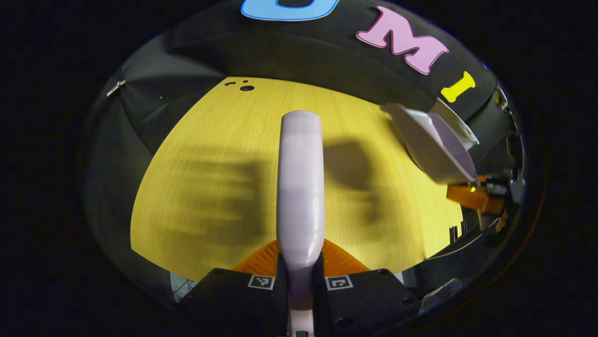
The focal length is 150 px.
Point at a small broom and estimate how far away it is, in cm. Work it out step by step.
Pixel: (301, 187)
Opposite edges: (276, 223), (324, 223)
Size in the image = 324 - 276 = 48 px
True size: about 3.6 cm
Distance = focal length * true size / size in the image = 150 * 3.6 / 48 = 11.2 cm
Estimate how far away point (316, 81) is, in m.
0.484
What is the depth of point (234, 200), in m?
0.233
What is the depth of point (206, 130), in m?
0.298
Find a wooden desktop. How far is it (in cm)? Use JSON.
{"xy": [210, 187], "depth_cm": 23.4}
